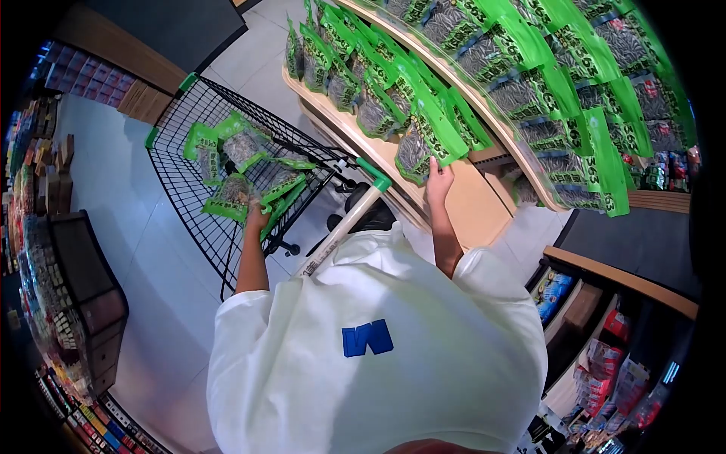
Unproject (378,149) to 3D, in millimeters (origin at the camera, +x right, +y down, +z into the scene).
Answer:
(86, -257, 759)

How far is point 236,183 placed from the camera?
863 millimetres

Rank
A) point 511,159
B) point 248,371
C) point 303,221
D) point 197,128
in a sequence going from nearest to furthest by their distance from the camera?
1. point 248,371
2. point 511,159
3. point 197,128
4. point 303,221

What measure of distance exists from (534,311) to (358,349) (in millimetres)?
211

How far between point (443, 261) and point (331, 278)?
0.245m

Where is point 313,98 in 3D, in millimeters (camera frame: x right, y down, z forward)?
(-131, -421, 685)

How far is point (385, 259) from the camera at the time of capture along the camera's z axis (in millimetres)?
389

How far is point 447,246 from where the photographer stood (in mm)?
467

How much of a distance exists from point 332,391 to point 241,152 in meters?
0.900

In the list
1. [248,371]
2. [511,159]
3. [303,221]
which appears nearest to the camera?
[248,371]

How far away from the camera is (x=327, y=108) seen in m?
0.695

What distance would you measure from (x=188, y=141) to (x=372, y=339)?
1087mm

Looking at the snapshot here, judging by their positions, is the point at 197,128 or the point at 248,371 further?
the point at 197,128

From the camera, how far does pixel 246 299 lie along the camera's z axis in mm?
343

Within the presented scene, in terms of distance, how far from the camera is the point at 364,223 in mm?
631

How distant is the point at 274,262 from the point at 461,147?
3.817ft

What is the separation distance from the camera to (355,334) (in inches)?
9.65

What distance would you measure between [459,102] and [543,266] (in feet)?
5.759

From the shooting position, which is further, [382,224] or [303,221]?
[303,221]

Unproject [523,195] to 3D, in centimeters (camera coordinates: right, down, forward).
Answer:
(60.4, -10.5, 65.6)

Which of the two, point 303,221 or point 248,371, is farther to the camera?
point 303,221

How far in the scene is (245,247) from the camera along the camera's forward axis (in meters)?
0.501

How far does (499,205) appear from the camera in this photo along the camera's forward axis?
0.692 m
